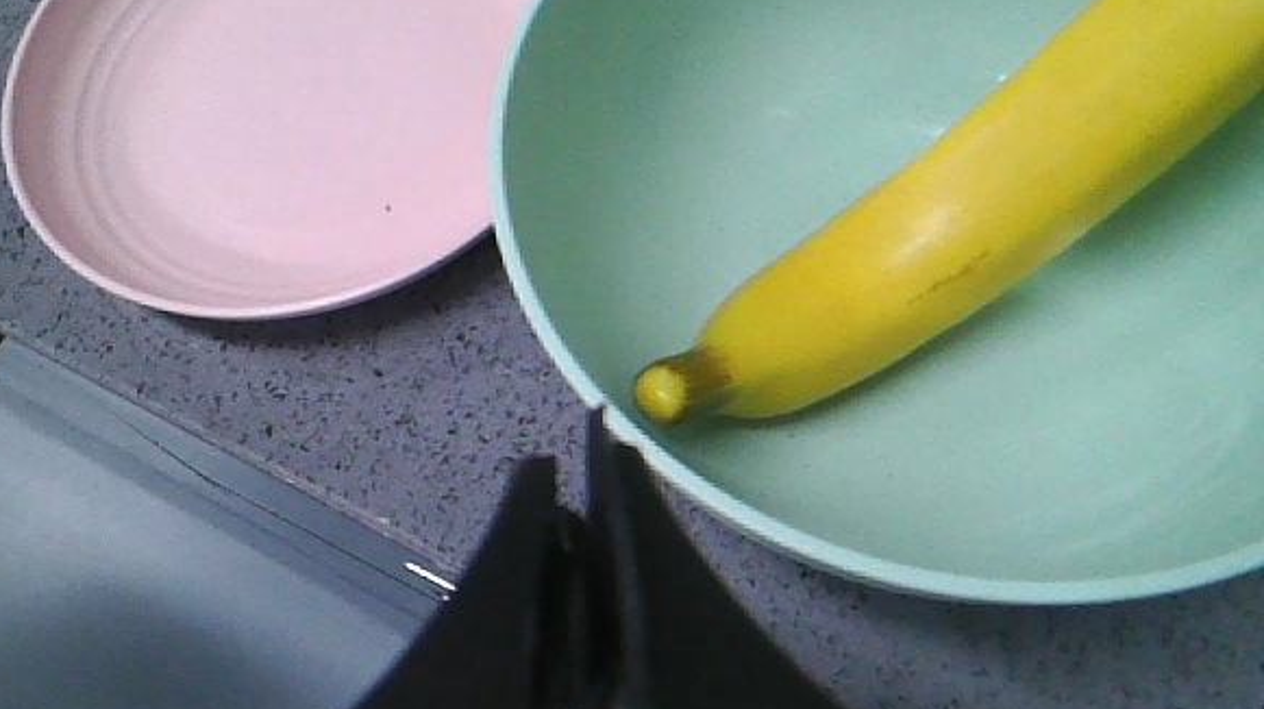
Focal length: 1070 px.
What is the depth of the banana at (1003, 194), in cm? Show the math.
Physical size ≈ 3.9 cm
Edges: (948, 129), (1055, 255)
Size in pixels = √((1055 − 948)² + (255 − 129)²) = 165 px
Distance from the camera = focal length × physical size ÷ size in pixels = 1070 × 3.9 ÷ 165 = 25.3 cm
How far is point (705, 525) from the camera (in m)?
0.283
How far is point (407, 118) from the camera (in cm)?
35.7
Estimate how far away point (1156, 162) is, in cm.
24.4
